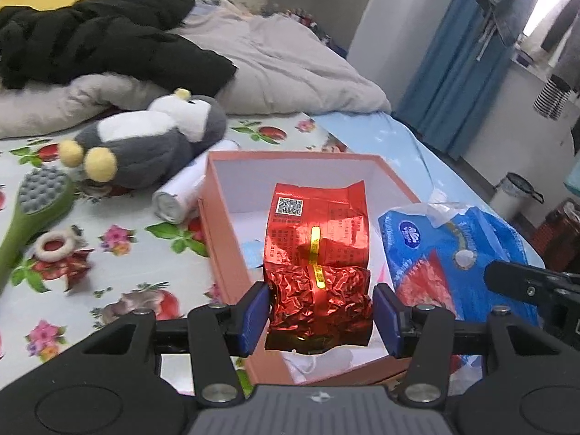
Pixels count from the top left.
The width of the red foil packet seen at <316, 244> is 4.9 cm.
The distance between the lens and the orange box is 52.3 cm.
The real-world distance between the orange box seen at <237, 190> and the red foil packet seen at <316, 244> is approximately 38.0 cm.
